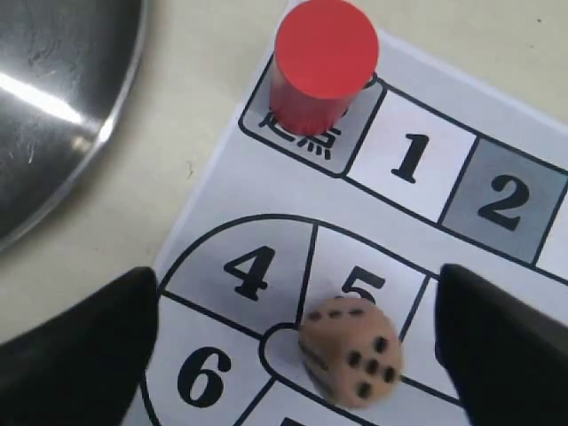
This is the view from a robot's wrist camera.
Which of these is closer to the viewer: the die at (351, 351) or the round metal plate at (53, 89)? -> the die
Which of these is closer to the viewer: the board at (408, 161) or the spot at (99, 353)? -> the spot at (99, 353)
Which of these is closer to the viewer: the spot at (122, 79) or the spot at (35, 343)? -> the spot at (35, 343)
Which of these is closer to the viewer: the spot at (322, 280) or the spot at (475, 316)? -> the spot at (475, 316)
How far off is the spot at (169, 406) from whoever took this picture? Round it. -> 7 in
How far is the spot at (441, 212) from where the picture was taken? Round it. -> 8 in
